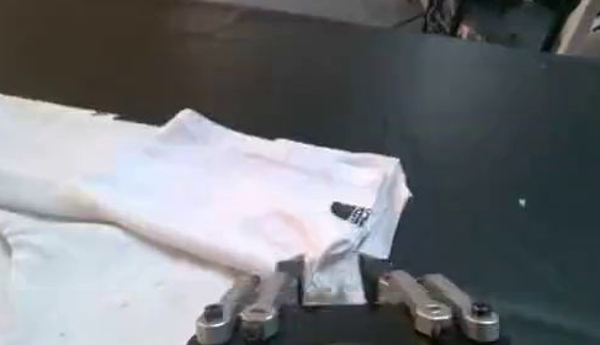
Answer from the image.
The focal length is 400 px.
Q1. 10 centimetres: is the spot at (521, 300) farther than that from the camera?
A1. yes

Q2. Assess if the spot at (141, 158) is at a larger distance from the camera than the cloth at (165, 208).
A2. yes

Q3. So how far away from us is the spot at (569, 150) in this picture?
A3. Its depth is about 36.7 centimetres.

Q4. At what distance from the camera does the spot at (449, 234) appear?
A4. Approximately 28.7 centimetres.

